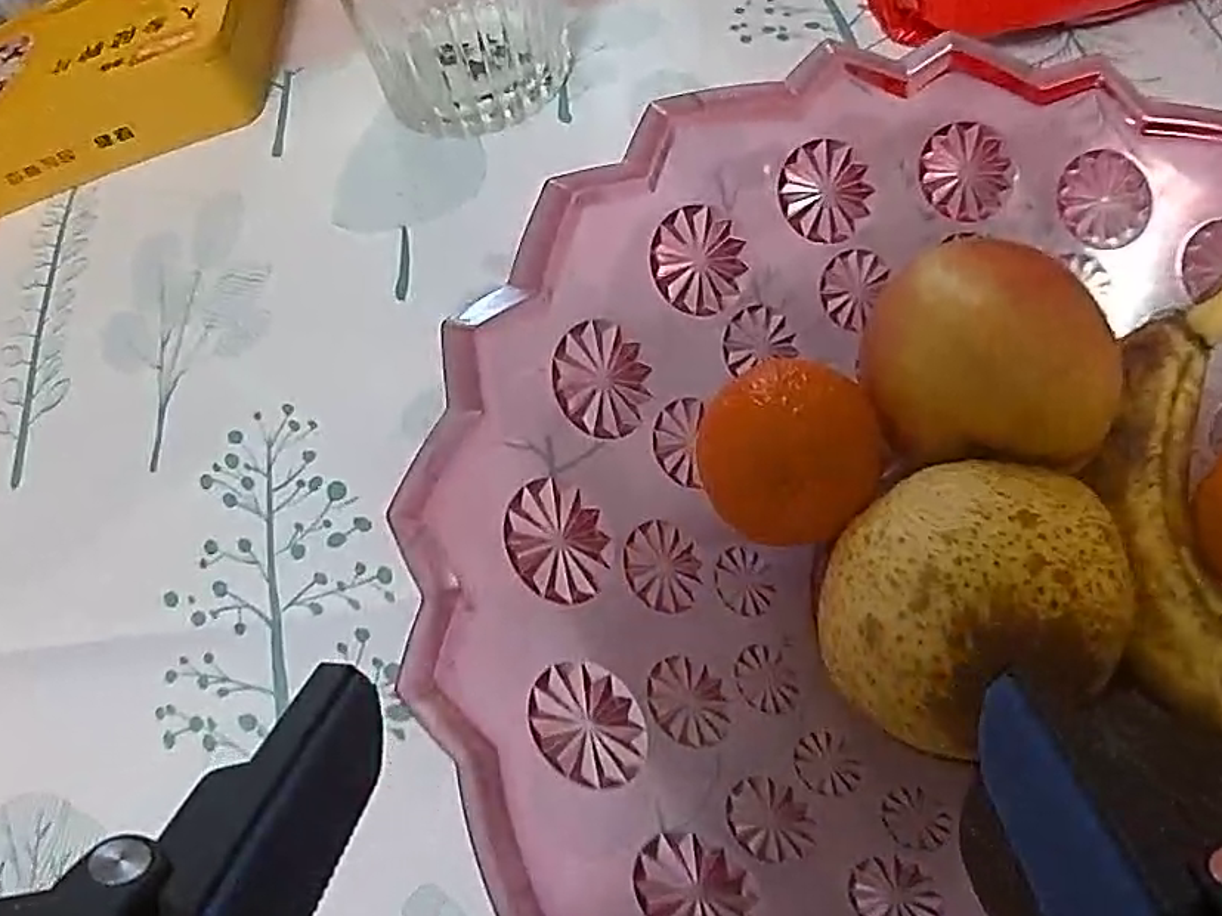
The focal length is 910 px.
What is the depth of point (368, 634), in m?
0.24
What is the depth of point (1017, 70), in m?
0.23
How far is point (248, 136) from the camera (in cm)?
34.0
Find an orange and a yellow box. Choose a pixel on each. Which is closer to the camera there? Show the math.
Orange: at (786, 448), depth ≈ 20.8 cm
Yellow box: at (145, 62), depth ≈ 30.3 cm
Compare the depths: 20.8 < 30.3
Closer: orange
